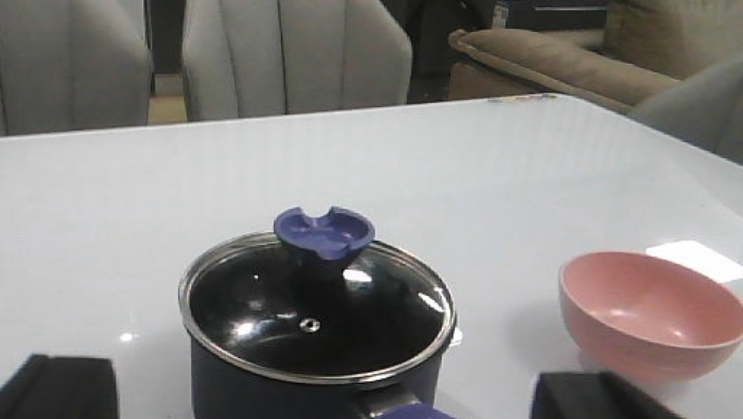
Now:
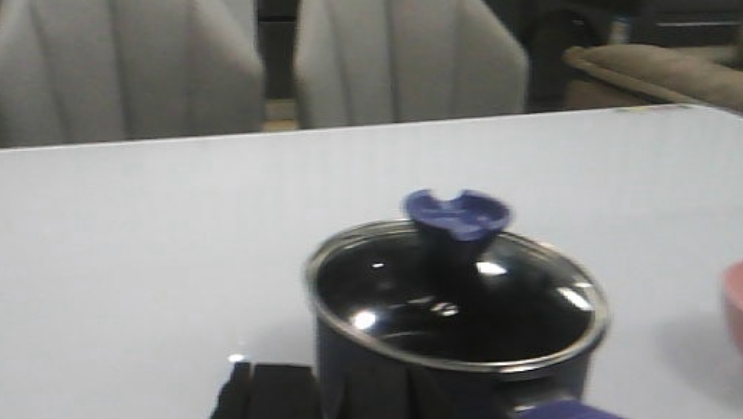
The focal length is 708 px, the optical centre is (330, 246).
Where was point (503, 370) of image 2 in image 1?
[359, 381]
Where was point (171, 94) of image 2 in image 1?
[54, 79]
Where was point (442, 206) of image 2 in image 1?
[311, 224]
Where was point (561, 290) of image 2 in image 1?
[417, 298]
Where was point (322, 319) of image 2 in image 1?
[194, 337]
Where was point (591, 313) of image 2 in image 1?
[443, 316]
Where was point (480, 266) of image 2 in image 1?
[346, 274]
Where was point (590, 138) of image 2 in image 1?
[464, 130]
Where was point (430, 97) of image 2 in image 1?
[321, 82]
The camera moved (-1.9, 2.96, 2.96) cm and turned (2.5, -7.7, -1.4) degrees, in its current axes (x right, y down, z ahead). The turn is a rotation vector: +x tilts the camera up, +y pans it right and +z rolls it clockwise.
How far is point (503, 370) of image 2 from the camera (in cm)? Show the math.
Same point in image 1: (359, 381)
Lens distortion: small
Corrected for the turn = (359, 381) rotated by (-2.5, 7.7, 1.4) degrees = (452, 417)
Disparity in x = 452 - 503 = -51 px
Pixels from centre = 452 - 330 = 122 px
Depth = (focal length × move right - pixels from centre × move ahead) / disparity = (708 × (-1.9) - 122 × 2.96) / (-51) = (-1345.2 - 361.12) / (-51) = -1706.32 / (-51) = 33.5 cm
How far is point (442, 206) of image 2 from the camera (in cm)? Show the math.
Same point in image 1: (311, 224)
Lens distortion: small
Corrected for the turn = (311, 224) rotated by (-2.5, 7.7, 1.4) degrees = (407, 256)
Disparity in y = 256 - 206 = 50 px
Pixels from centre = 256 - 246 = 10 px
Depth = (focal length × move down - pixels from centre × move ahead) / disparity = (708 × 2.96 - 10 × 2.96) / 50 = (2095.68 - 29.6) / 50 = 2066.08 / 50 = 41.3 cm
